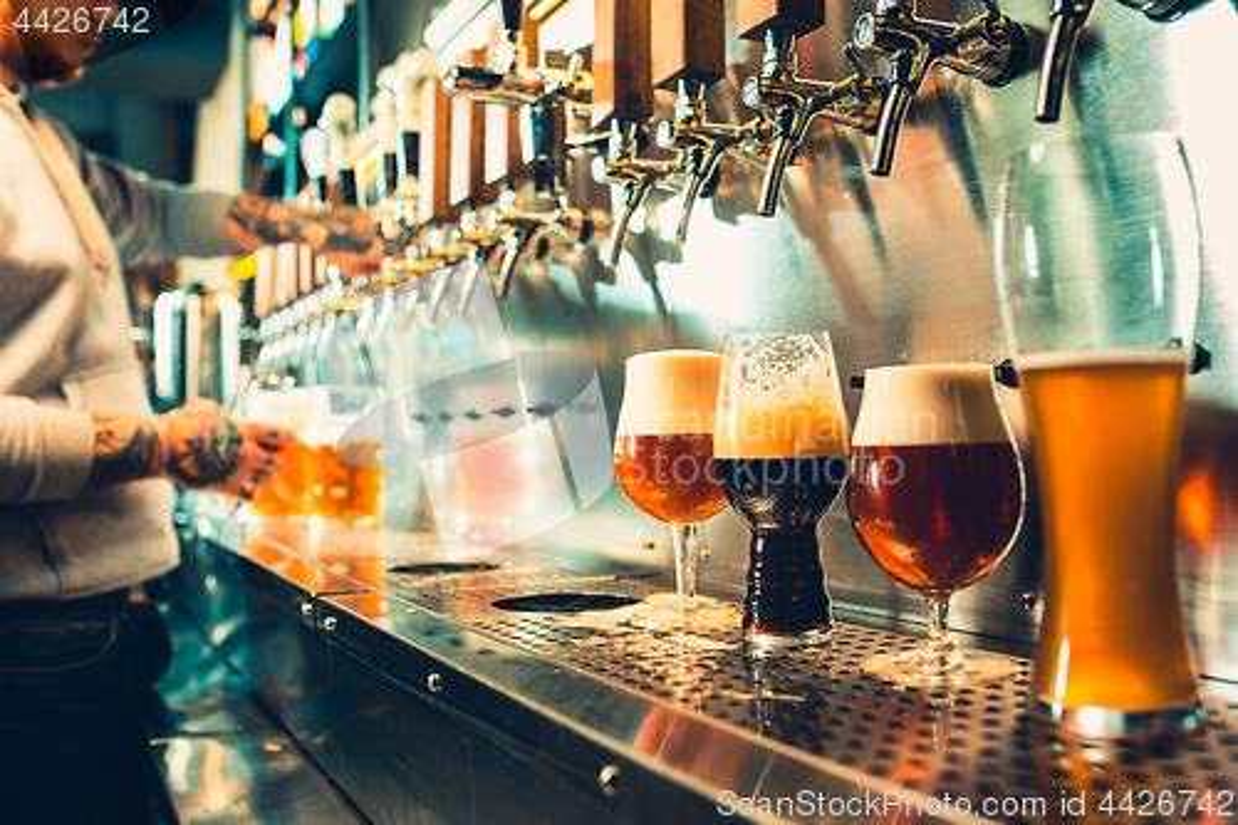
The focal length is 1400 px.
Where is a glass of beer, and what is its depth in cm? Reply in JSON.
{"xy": [1105, 417], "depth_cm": 54.3}
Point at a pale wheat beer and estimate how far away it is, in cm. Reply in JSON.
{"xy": [1110, 531], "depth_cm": 54.7}
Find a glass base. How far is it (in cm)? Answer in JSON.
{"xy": [1122, 722], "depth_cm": 53.0}
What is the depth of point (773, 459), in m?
0.717
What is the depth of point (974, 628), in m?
0.796
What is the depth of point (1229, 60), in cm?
67.0
